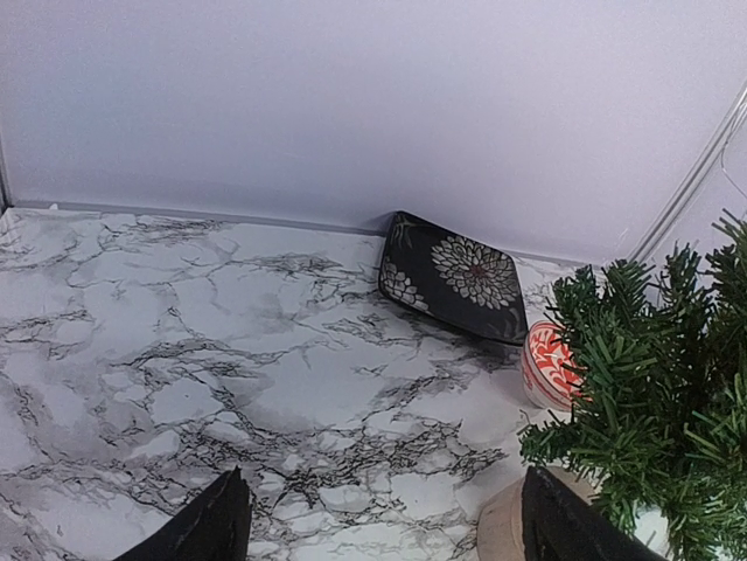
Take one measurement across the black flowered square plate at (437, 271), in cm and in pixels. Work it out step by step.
True size ~ 19.5 cm
Edges: (384, 249), (523, 307)
Size in pixels = sqrt((523 - 384)**2 + (307 - 249)**2) = 151 px
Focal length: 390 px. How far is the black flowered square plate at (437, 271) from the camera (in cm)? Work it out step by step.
Depth = focal length * true size / size in pixels = 390 * 19.5 / 151 = 50.4 cm
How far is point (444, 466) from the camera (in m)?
0.313
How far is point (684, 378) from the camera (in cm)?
14.9
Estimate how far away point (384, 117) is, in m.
0.449
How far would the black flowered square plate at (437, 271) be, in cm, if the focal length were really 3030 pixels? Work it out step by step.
Depth = focal length * true size / size in pixels = 3030 * 19.5 / 151 = 391.3 cm
